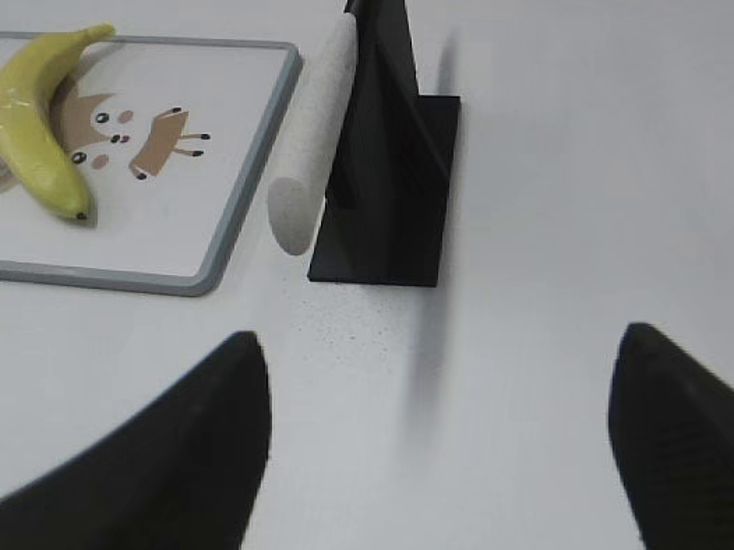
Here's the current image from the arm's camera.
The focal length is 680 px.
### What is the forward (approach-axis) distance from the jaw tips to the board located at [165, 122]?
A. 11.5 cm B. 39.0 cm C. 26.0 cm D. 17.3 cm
B.

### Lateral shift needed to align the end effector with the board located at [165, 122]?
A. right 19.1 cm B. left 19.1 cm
B.

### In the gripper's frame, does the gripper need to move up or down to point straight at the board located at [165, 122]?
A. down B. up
A.

